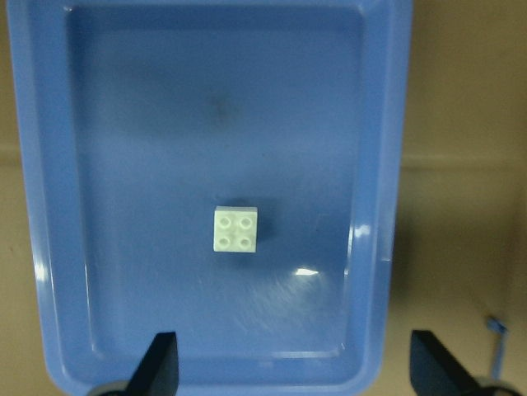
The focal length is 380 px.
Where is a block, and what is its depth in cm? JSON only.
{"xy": [235, 223], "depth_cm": 29.4}
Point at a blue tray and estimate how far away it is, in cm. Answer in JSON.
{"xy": [165, 110], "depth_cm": 29.2}
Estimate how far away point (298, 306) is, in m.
0.32
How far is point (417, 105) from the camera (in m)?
0.29
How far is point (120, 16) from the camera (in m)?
0.28
